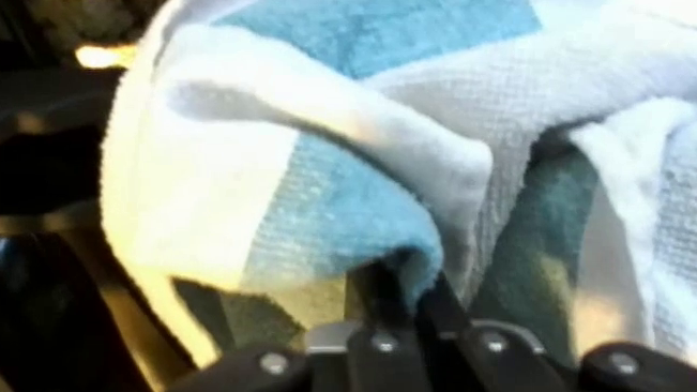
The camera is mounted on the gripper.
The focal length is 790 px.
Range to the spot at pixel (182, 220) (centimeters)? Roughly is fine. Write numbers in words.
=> fifteen centimetres
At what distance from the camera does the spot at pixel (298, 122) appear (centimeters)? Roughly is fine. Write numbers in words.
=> fifteen centimetres
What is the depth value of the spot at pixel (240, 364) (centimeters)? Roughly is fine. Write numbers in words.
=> twelve centimetres
